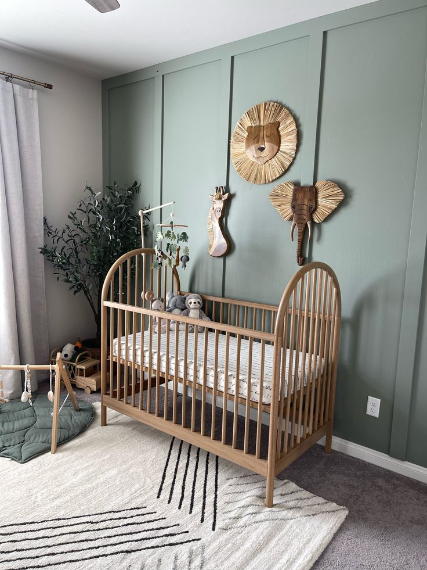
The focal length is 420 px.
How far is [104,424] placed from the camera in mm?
2568

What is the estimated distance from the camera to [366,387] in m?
2.28

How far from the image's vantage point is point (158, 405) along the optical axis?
228 cm

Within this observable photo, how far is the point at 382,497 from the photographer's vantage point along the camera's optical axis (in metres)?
1.98

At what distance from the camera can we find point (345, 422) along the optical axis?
7.77ft

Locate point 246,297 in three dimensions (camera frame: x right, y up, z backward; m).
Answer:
(0.22, -0.08, -2.74)

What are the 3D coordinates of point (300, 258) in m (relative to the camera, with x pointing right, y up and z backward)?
(0.50, 0.15, -2.43)

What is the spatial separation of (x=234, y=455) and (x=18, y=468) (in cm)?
107

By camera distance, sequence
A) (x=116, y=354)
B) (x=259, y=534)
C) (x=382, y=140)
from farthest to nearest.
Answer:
(x=116, y=354) > (x=382, y=140) > (x=259, y=534)

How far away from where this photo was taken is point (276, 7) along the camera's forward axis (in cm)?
219

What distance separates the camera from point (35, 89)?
3020mm

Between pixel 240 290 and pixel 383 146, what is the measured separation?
118 cm

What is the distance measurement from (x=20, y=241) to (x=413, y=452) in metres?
2.73

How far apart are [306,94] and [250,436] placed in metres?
1.99

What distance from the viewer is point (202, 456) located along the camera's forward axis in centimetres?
223

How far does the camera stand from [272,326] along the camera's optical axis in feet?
8.14

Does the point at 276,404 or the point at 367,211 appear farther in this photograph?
the point at 367,211

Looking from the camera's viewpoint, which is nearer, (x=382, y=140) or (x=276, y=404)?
(x=276, y=404)

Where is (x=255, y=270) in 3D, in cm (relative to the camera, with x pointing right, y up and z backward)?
(27, 9, -268)

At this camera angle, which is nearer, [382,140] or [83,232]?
[382,140]

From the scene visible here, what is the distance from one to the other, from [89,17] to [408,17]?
1.69 m

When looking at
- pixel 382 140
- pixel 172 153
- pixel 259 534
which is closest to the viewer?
pixel 259 534

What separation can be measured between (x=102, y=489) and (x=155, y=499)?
0.26 m
